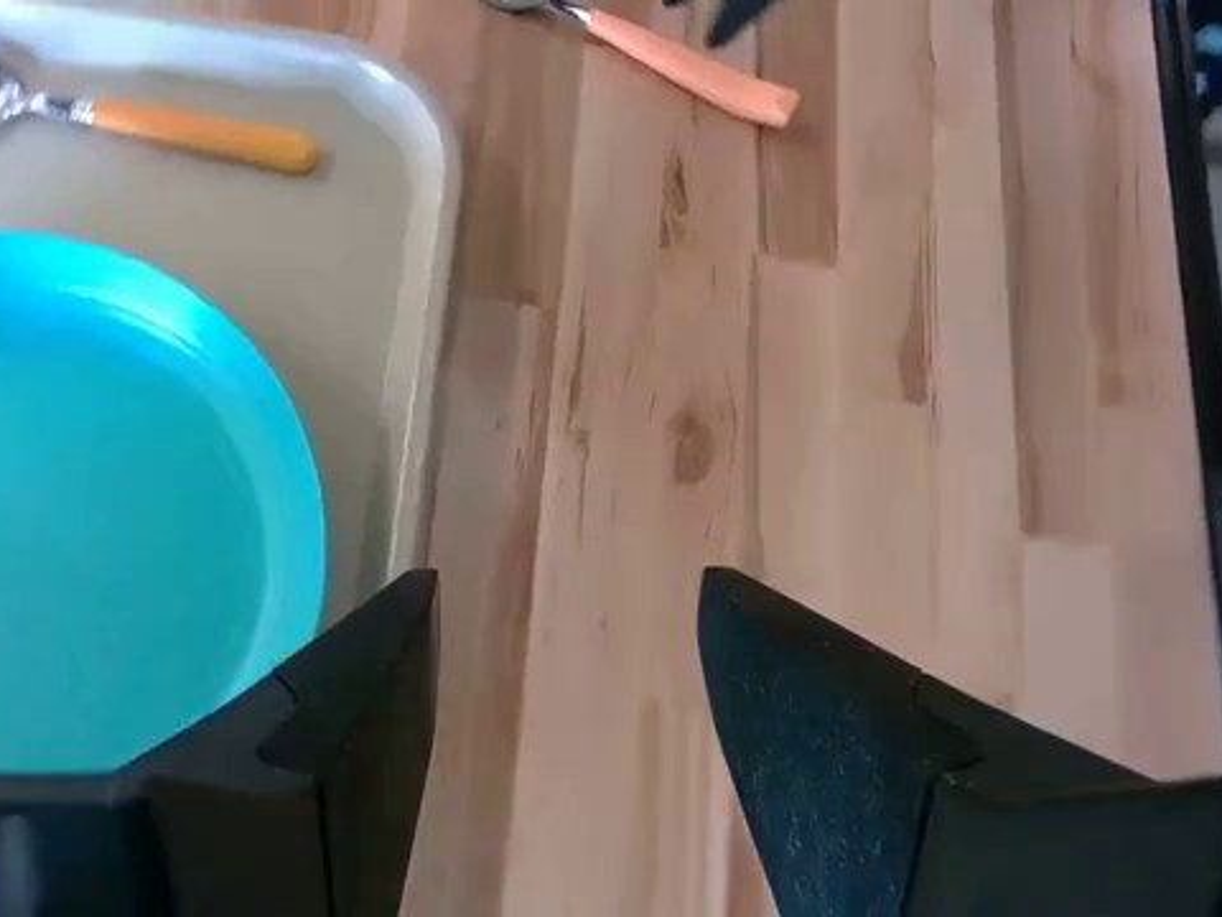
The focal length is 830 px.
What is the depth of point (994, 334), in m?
0.400
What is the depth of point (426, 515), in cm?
34.0
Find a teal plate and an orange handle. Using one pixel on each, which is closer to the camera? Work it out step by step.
Teal plate: pixel (3, 500), depth ≈ 31.8 cm
Orange handle: pixel (258, 143), depth ≈ 36.5 cm
Compare the depths: 31.8 < 36.5
Closer: teal plate
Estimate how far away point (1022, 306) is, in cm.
40.7
